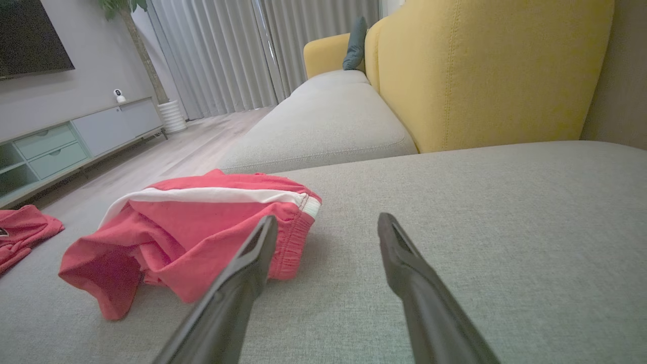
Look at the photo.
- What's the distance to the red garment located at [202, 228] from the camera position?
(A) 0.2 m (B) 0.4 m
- A
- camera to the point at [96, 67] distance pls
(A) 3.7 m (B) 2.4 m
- B
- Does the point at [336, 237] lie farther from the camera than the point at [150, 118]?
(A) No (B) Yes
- A
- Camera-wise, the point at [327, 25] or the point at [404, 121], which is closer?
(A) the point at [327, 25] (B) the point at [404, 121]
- B
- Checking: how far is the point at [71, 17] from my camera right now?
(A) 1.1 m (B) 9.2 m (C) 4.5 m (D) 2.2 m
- D
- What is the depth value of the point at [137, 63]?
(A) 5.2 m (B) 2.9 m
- B
